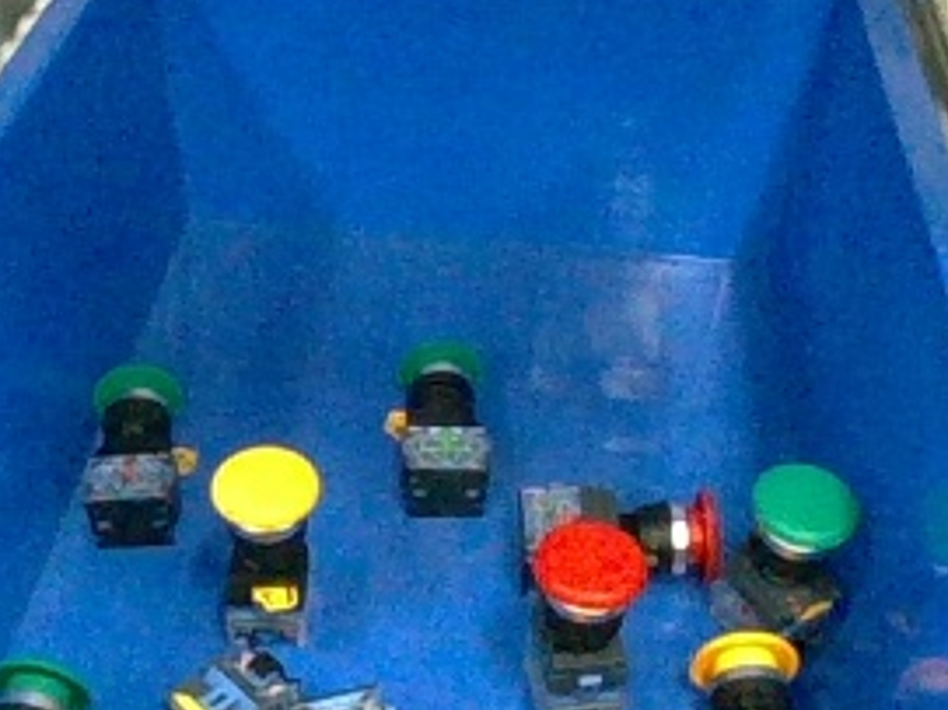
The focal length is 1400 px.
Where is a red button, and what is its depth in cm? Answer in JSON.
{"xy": [596, 571], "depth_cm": 49.3}
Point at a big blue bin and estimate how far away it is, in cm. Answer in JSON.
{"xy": [285, 145], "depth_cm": 75.1}
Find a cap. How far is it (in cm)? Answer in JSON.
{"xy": [806, 508], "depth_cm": 51.4}
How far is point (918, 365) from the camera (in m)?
0.468
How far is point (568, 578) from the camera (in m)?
0.490
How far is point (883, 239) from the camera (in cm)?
52.9
